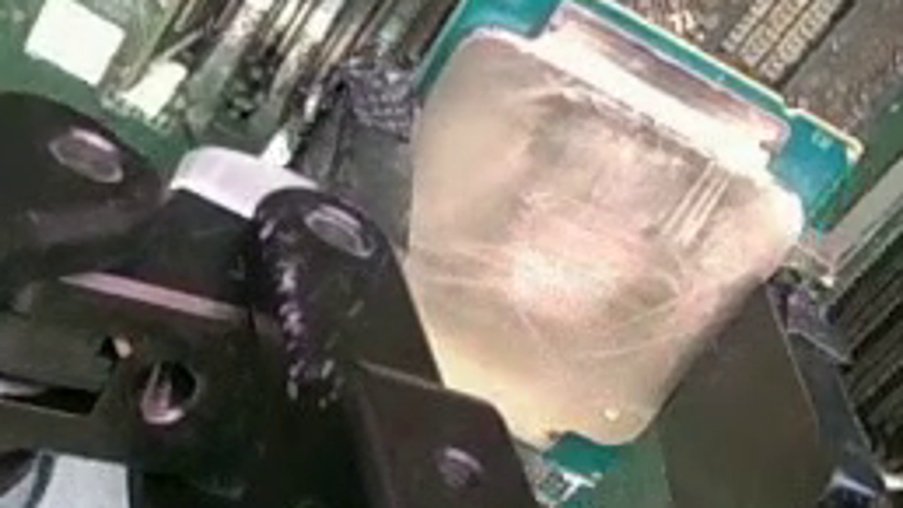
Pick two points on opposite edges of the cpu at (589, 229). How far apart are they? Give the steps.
Physical size ≈ 4.0 cm
Edges: (414, 124), (726, 312)
Size in the image = sqrt((726 - 414)^2 + (312 - 124)^2) = 364 px
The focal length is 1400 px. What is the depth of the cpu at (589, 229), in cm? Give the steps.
Distance from the camera = focal length * physical size / size in the image = 1400 * 4.0 / 364 = 15.4 cm
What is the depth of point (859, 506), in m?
0.123
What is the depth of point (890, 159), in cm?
23.8
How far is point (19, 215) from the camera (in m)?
0.095
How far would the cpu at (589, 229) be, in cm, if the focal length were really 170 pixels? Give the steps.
Distance from the camera = focal length * physical size / size in the image = 170 * 4.0 / 364 = 1.9 cm
